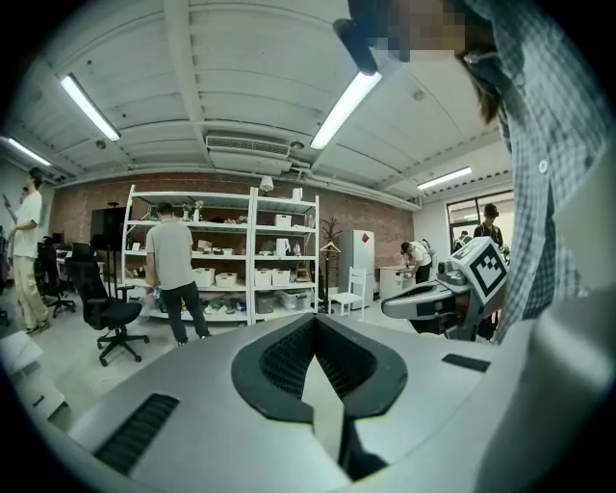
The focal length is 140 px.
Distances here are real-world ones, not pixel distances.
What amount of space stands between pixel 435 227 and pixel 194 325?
235.87 inches

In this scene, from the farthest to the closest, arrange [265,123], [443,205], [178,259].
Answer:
1. [443,205]
2. [265,123]
3. [178,259]

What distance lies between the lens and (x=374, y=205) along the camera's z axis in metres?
3.726

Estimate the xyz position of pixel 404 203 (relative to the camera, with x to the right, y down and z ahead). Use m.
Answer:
(2.671, -1.230, 3.704)

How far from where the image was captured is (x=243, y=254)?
2006mm

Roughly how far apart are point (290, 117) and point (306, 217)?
5.705 feet

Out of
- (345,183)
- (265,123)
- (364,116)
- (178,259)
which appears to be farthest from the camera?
(345,183)

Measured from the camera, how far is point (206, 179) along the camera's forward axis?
221.5 centimetres

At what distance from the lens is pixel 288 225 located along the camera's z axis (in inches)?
92.09

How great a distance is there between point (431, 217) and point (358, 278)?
381.0 centimetres

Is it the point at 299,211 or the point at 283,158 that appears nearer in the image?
the point at 283,158

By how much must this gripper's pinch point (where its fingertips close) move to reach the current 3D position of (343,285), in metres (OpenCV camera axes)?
(0.633, 0.763, 2.805)

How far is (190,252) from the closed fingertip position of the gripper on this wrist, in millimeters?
1775

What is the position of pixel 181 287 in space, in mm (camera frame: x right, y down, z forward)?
(-1349, 427, 1173)

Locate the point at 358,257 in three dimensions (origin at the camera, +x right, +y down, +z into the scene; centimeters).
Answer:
(86.7, 21.5, 264.1)

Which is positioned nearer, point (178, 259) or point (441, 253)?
point (178, 259)

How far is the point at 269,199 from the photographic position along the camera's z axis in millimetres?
2017

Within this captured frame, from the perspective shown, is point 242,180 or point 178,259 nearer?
point 178,259

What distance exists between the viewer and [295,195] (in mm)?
2263

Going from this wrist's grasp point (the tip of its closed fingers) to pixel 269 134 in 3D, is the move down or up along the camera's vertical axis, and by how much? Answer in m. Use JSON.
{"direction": "up", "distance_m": 1.802}

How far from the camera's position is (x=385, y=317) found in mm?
2240

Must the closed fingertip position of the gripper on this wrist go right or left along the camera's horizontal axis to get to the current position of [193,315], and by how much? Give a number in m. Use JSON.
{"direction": "left", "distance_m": 1.342}

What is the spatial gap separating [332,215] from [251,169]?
1.893 metres

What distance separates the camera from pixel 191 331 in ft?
4.700

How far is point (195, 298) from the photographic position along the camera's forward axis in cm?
129.7

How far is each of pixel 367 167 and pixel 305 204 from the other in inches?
68.87

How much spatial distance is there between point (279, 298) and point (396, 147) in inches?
131.48
